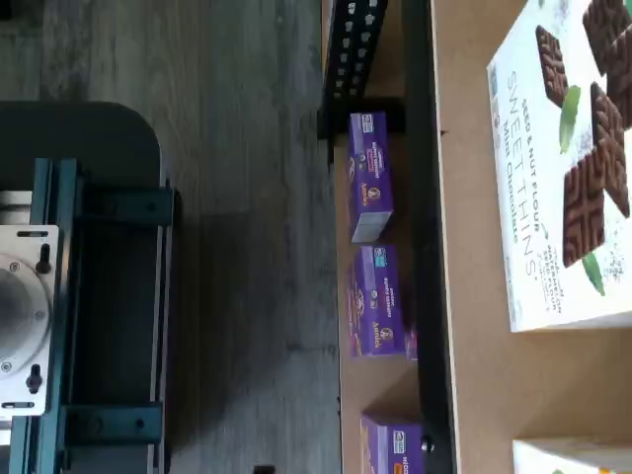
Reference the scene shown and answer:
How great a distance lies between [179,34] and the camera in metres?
0.682

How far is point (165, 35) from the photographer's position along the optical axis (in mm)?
681

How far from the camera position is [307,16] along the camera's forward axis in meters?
0.692

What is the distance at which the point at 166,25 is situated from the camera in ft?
2.243

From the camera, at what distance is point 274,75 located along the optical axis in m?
0.677

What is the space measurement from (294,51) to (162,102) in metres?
0.160

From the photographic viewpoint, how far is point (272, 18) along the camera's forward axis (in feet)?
2.266

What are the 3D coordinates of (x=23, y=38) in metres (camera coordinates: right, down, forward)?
(-0.338, -0.235, 0.671)

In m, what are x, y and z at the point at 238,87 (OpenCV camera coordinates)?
(-0.097, -0.181, 0.673)

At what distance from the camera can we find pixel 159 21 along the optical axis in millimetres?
684

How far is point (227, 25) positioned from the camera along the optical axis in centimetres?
68.7
